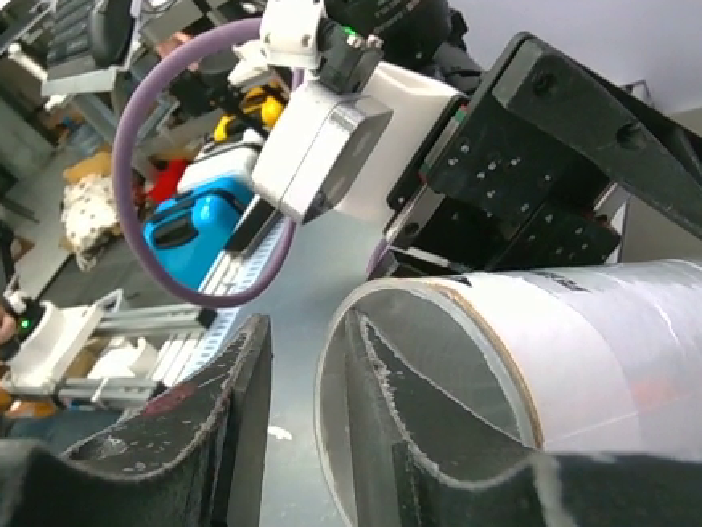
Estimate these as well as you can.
Q1. Which is nearer in depth, the point at [564, 426] or the point at [310, 240]?
A1. the point at [564, 426]

Q2. what depth is the point at [495, 53] at
(in centimetres) Roughly is fine.
A2. 70 centimeters

Q3. Is the point at [381, 196] set back farther from the camera than the point at [644, 352]? Yes or no?
A3. yes

Q4. How far is the point at [185, 147] from me, looking through this camera? (in centimetres) Roughly is fine.
A4. 376 centimeters

